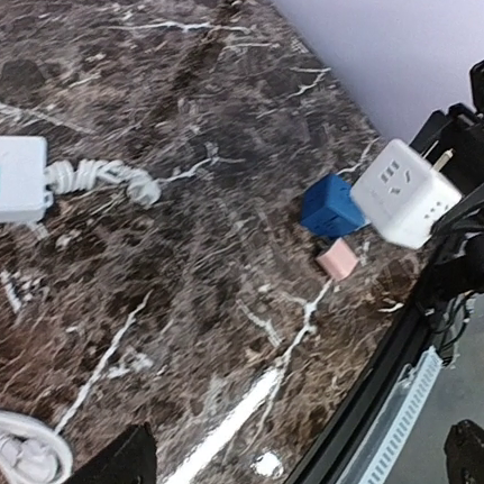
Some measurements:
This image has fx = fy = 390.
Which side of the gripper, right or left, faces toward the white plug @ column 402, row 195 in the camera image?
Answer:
Right.
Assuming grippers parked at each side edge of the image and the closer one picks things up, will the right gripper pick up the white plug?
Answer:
Yes.
